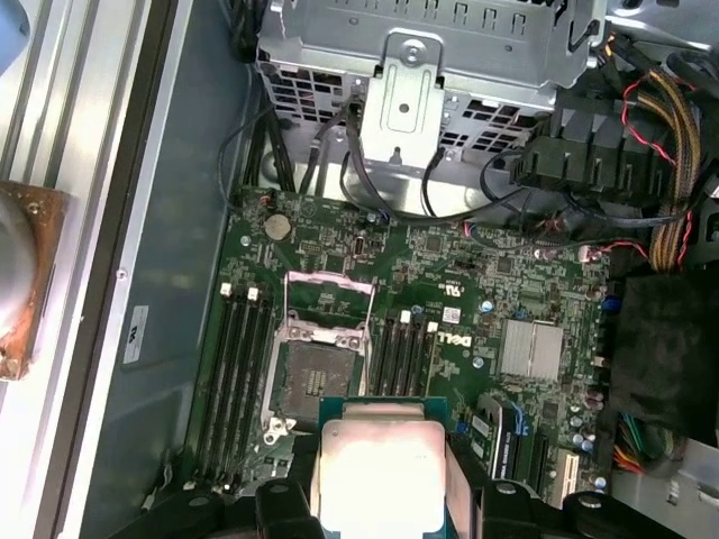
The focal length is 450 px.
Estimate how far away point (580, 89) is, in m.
0.279
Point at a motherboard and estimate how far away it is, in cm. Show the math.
Pixel: (338, 300)
Edge pixels: (206, 334), (601, 398)
Size in pixels = sqrt((601 - 206)^2 + (398 - 334)^2) = 400 px
True size ≈ 30.6 cm
Distance from the camera = focal length * true size / size in pixels = 450 * 30.6 / 400 = 34.4 cm
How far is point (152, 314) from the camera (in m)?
0.248
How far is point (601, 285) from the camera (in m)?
0.352
